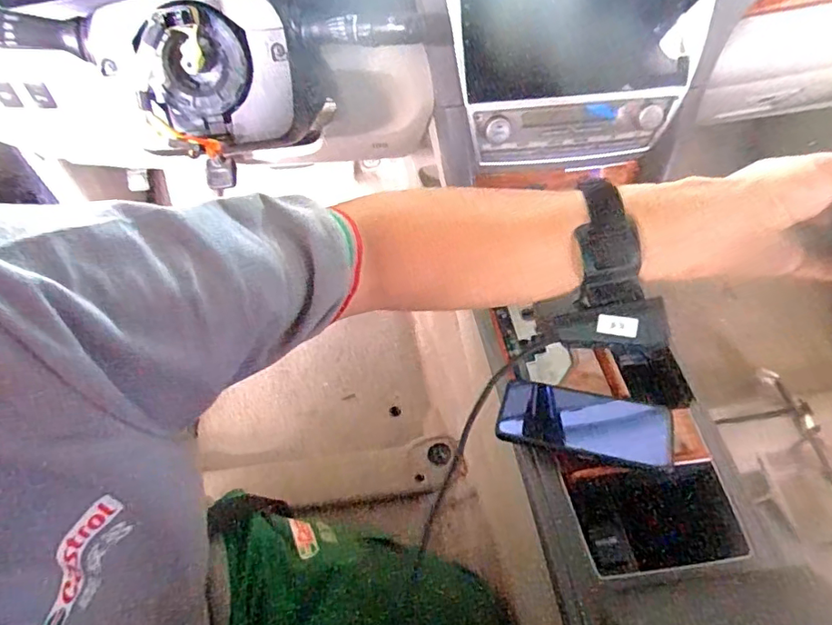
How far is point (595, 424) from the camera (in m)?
0.537
